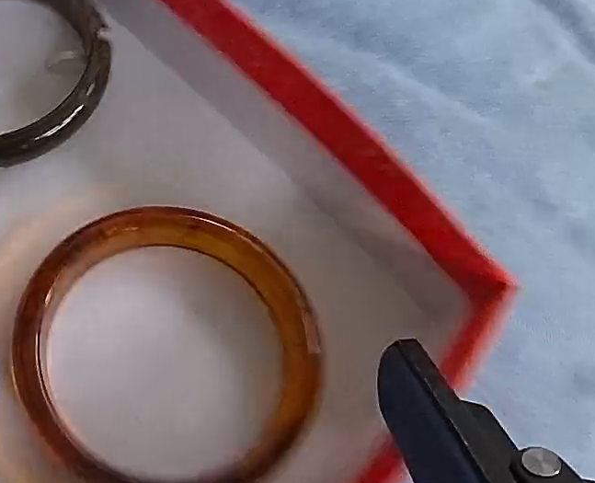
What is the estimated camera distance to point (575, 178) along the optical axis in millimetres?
212

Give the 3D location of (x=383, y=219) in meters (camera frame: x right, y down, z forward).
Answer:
(0.023, -0.006, 0.151)

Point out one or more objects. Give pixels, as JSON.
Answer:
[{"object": "amber bangle", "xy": [165, 362]}]

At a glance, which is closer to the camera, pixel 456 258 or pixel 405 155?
pixel 456 258

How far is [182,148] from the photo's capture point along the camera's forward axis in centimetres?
16.0

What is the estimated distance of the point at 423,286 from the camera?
15.2cm

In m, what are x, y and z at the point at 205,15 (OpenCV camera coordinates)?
(-0.024, -0.061, 0.144)

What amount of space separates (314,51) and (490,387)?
0.410 ft

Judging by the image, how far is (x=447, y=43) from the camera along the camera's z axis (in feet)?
0.698

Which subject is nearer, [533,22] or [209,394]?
[209,394]

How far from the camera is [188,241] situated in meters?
0.148

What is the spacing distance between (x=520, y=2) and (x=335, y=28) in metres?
0.115

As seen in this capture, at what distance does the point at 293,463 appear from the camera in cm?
13.7

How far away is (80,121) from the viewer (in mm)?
146

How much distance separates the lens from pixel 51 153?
147mm

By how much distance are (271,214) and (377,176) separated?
0.034 m
